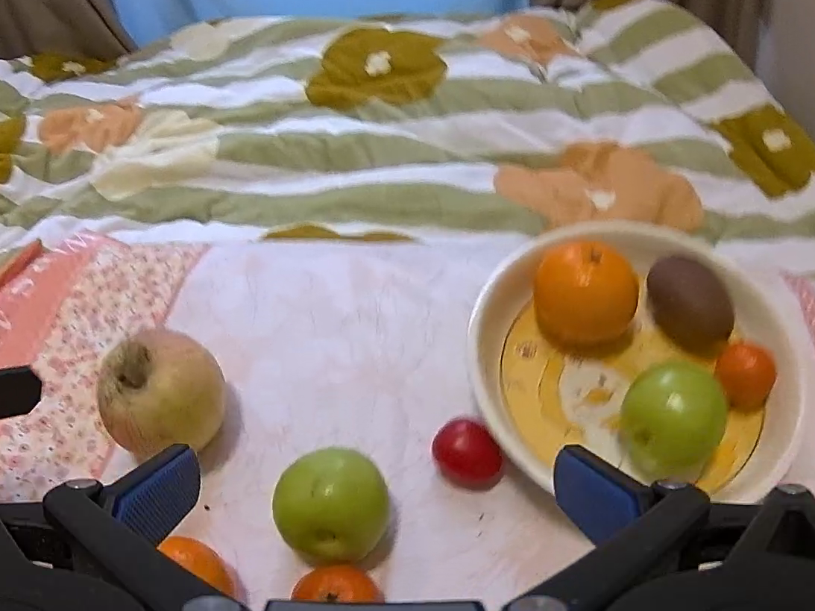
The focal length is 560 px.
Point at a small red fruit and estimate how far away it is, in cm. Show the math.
Pixel: (465, 451)
Edge pixels: (445, 424), (489, 489)
Span in the image = sqrt((489 - 445)^2 + (489 - 424)^2) = 78 px
Real span ≈ 4.0 cm
Distance from the camera = focal length * real span / span in the image = 560 * 4.0 / 78 = 28.7 cm
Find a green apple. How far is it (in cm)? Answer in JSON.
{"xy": [672, 415], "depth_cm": 22.7}
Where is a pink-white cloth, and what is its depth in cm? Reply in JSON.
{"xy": [326, 322], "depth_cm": 35.4}
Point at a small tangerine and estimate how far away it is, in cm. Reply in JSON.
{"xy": [746, 373], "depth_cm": 24.9}
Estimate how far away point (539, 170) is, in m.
0.730
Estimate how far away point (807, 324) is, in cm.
29.6
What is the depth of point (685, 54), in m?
0.833
